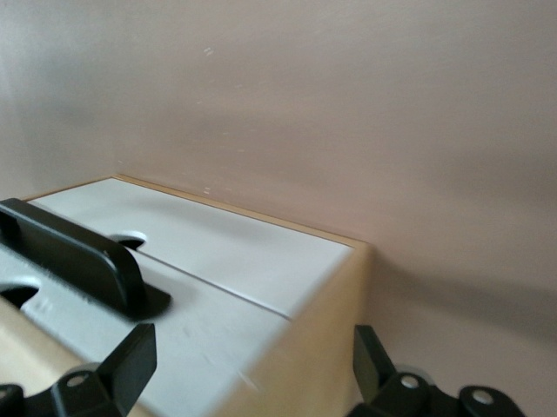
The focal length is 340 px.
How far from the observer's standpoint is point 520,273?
225 mm

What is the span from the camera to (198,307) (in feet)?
0.639

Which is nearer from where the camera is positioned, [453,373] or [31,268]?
[31,268]

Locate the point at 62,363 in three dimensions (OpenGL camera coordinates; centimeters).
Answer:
(-10.6, -7.5, -16.1)

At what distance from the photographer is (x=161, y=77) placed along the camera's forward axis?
338 mm

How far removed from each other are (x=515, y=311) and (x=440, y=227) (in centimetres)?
7.8

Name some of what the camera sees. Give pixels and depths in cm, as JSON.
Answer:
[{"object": "white panel", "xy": [218, 261], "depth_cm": 24.1}]

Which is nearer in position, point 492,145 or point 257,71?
point 492,145

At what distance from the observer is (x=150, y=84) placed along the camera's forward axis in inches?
13.78

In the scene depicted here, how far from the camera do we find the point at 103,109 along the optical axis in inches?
16.04

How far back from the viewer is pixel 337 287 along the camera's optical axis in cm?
22.3

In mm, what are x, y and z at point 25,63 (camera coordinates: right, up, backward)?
(-356, 204, -465)

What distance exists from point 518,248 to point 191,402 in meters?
0.217

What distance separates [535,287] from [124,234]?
1.012ft

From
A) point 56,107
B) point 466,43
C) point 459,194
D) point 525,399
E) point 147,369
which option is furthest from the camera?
point 56,107

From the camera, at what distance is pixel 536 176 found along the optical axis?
0.202 metres

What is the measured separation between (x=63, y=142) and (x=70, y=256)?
0.335 metres

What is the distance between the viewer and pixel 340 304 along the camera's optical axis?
234mm
